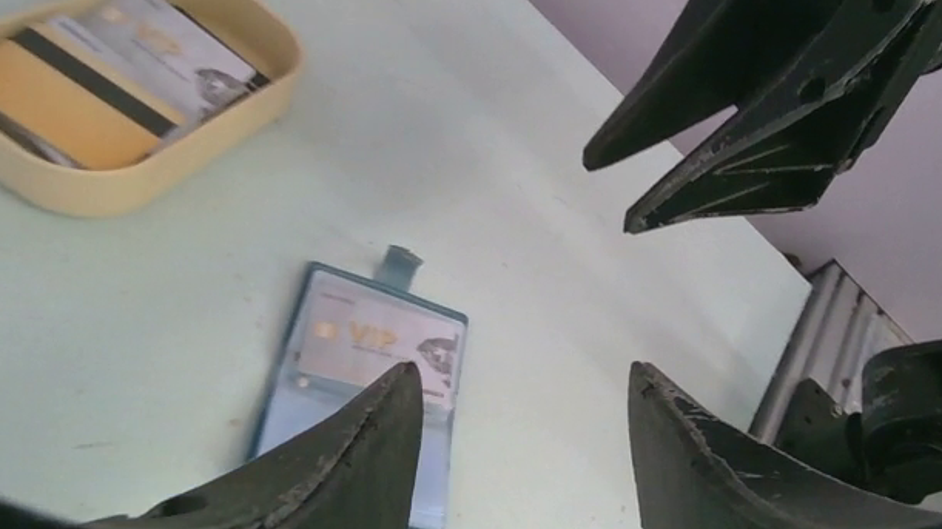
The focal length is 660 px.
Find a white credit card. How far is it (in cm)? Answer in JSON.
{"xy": [370, 330], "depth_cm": 37.4}
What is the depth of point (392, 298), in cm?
39.2
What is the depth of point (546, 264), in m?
0.50
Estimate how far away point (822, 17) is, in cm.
23.4
